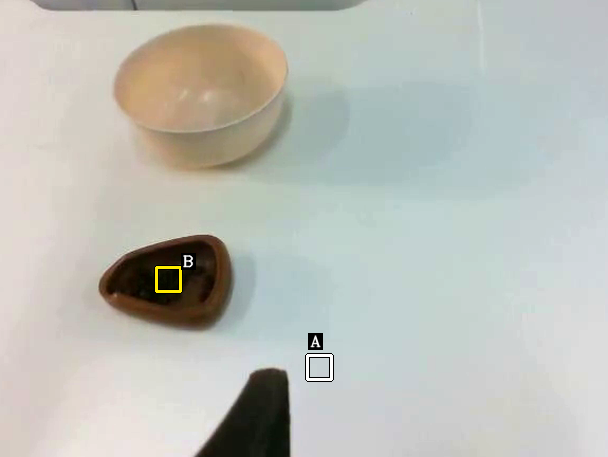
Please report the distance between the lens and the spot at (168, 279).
480mm
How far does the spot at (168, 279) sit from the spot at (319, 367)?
133mm
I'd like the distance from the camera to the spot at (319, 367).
432mm
